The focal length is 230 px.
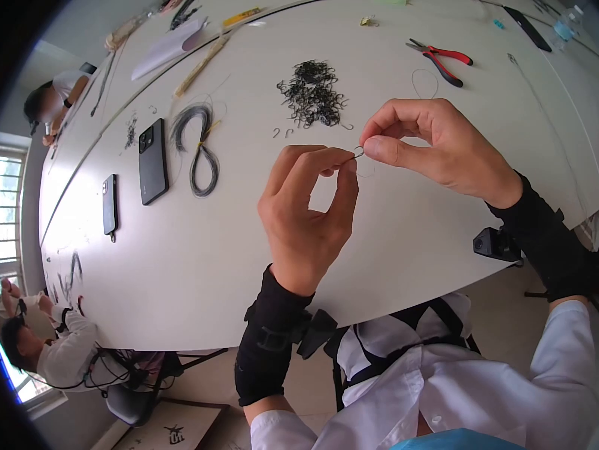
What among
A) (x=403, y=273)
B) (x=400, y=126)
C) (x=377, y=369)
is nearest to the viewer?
(x=400, y=126)

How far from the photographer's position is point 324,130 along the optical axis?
298 millimetres

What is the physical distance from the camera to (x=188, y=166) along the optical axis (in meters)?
0.349

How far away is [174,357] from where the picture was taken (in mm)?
768

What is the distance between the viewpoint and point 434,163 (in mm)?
144

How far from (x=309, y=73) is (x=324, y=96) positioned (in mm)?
56

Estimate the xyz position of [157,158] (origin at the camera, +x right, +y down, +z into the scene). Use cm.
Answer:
(-26.8, -12.6, 35.8)

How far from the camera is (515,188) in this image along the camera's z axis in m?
0.121

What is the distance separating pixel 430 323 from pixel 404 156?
0.381 m

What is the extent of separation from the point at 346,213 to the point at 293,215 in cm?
5.0

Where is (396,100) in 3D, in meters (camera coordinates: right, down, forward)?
(0.078, -0.106, 0.160)

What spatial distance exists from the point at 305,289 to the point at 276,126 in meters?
0.233

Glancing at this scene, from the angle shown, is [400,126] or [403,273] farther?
[403,273]

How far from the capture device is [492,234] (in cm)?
18.5

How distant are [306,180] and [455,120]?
0.125 meters

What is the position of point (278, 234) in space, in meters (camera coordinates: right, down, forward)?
(-0.016, 0.007, 0.175)

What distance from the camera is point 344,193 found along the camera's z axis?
18.6 centimetres

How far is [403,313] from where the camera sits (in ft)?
1.312

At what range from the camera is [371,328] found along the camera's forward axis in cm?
40.9

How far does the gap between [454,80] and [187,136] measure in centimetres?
45.2

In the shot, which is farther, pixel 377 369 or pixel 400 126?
pixel 377 369

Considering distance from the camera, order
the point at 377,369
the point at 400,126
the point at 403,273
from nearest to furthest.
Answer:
the point at 400,126
the point at 403,273
the point at 377,369
